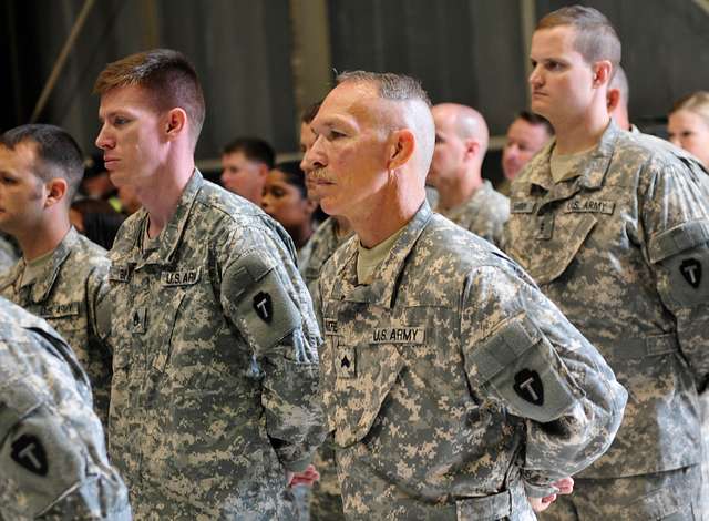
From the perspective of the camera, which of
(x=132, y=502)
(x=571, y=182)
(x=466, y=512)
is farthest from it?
(x=571, y=182)

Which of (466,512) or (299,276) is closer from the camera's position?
(466,512)

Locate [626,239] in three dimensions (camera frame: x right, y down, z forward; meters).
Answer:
(0.71, -0.05, 5.88)

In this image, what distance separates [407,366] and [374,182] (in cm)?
39

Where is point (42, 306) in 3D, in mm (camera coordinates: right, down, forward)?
(-879, 130, 6385)

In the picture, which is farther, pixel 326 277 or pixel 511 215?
pixel 511 215

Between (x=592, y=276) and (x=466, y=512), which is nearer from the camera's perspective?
(x=466, y=512)

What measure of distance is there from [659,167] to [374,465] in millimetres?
2006

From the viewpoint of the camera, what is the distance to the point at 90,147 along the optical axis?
59.1ft

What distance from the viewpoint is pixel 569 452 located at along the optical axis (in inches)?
159

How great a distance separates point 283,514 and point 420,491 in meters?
1.19

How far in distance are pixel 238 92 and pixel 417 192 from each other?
1158 cm

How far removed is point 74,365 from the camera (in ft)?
11.3

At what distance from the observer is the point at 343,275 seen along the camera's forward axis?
175 inches

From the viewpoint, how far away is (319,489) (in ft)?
24.2

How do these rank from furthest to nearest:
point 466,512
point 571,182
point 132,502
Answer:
point 571,182
point 132,502
point 466,512

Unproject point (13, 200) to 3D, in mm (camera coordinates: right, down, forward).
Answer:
(-1019, -181, 6781)

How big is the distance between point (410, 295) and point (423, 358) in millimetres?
131

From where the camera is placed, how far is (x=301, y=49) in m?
14.7

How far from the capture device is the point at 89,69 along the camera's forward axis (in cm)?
1789

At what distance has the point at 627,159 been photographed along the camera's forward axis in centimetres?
602

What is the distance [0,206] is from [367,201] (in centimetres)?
272

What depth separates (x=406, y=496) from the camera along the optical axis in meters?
4.07
